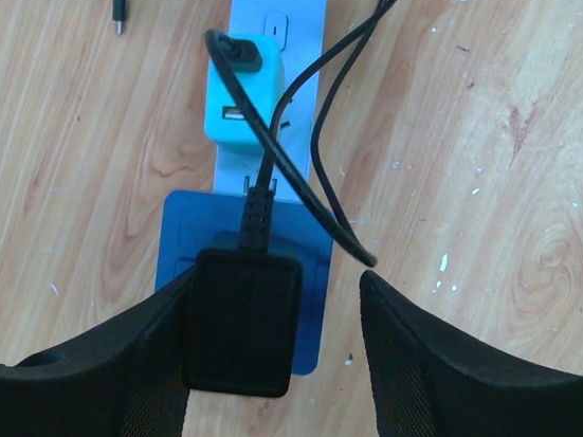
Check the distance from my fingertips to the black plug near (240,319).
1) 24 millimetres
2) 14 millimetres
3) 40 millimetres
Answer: 3)
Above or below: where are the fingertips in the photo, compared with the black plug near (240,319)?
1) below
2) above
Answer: 2)
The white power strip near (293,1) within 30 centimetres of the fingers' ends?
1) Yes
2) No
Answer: 1)
